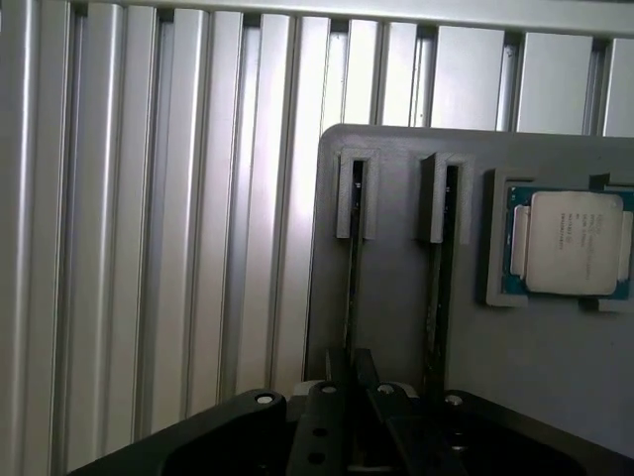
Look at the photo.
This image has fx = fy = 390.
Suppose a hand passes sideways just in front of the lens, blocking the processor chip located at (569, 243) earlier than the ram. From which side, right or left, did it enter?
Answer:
Right.
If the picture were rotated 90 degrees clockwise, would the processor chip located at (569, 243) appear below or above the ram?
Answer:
Below.
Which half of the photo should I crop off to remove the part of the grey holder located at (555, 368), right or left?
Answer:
Right.
